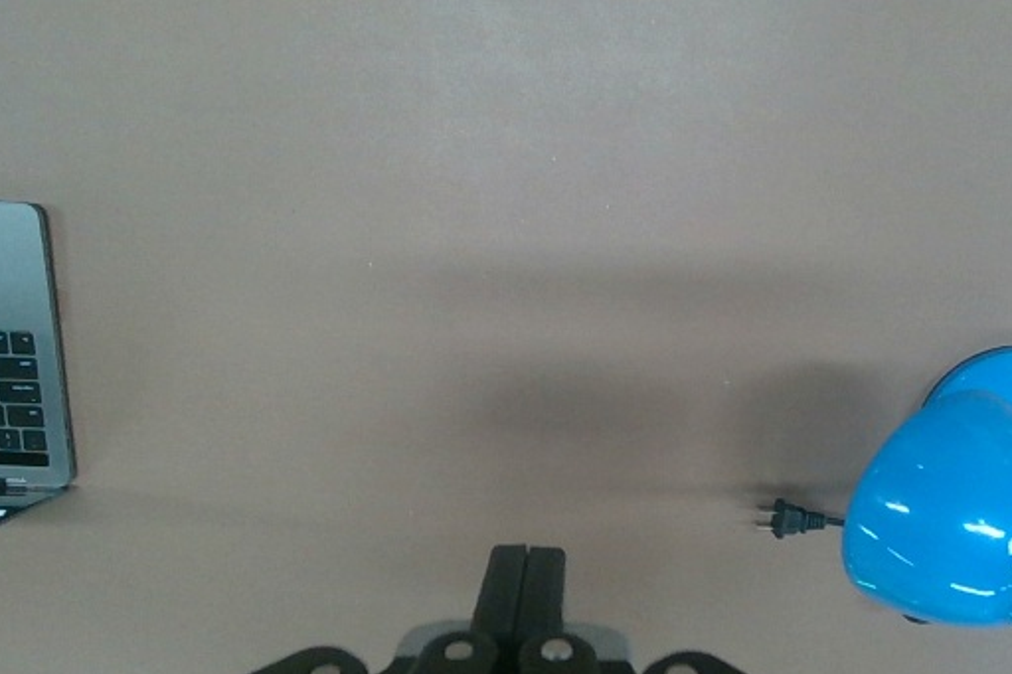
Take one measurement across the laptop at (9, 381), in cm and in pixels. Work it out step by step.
Physical size ≈ 23.1 cm
Edge pixels: (9, 202), (9, 516)
Apparent size = 516 − 202 = 314 px
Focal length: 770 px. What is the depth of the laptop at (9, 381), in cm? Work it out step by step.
Depth = focal length × physical size / apparent size = 770 × 23.1 / 314 = 56.6 cm
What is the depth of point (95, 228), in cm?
53.4
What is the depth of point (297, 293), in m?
0.545
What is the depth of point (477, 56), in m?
0.510
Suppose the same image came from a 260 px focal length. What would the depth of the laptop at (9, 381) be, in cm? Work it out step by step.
Depth = focal length × physical size / apparent size = 260 × 23.1 / 314 = 19.1 cm
